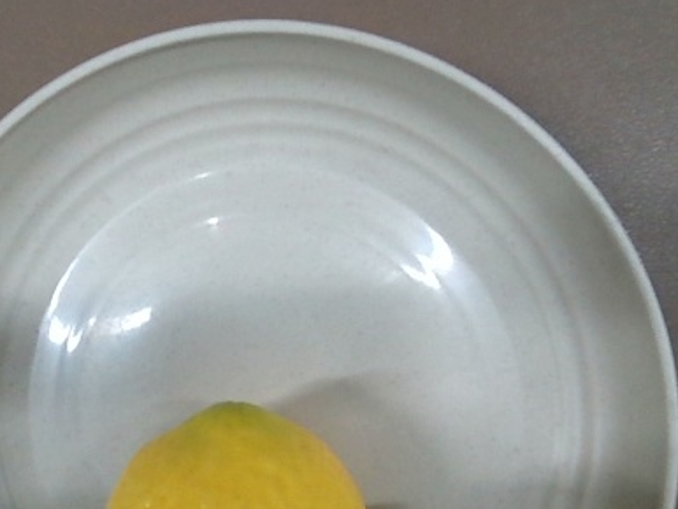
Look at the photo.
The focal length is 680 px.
### Find the distance between the point at (295, 225) and the camera.
[A] 0.35 m
[B] 0.68 m
[C] 0.18 m
C

### Is it the case that the point at (299, 387) is closer to the camera than the point at (241, 490)?
[A] Yes
[B] No
B

### Based on this photo, what's the distance between the point at (299, 387) and the point at (436, 495)?
[A] 0.08 m
[B] 0.02 m
[C] 0.16 m
[D] 0.04 m
D

### How far into the scene is the point at (250, 271), counting from the camera?
[A] 0.18 m
[B] 0.25 m
A

### The point at (343, 418) from the point at (295, 225), distance? A rough figure will do.
0.05 m.

### What distance separates the point at (436, 495) from the camera?
[A] 0.11 m
[B] 0.39 m
[C] 0.17 m
[D] 0.26 m
C

### How far off is the point at (343, 418) from whoever took this picture?
[A] 0.25 m
[B] 0.51 m
[C] 0.35 m
[D] 0.17 m
D

### what is distance of the point at (155, 343) to the camera
[A] 0.09 m
[B] 0.18 m
[C] 0.37 m
B

